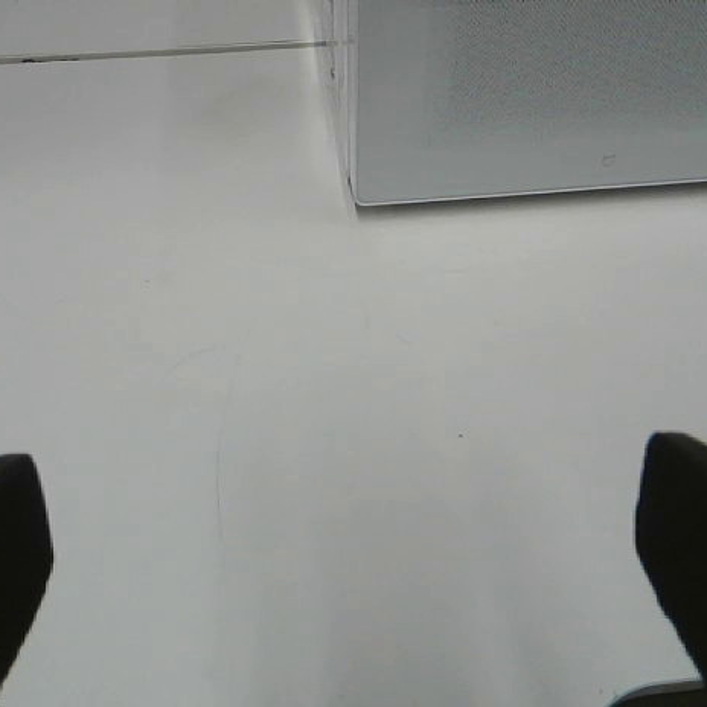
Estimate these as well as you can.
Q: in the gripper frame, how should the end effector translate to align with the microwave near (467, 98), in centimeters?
7.9 to the right and 4.3 up

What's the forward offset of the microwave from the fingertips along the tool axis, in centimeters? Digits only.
37.2

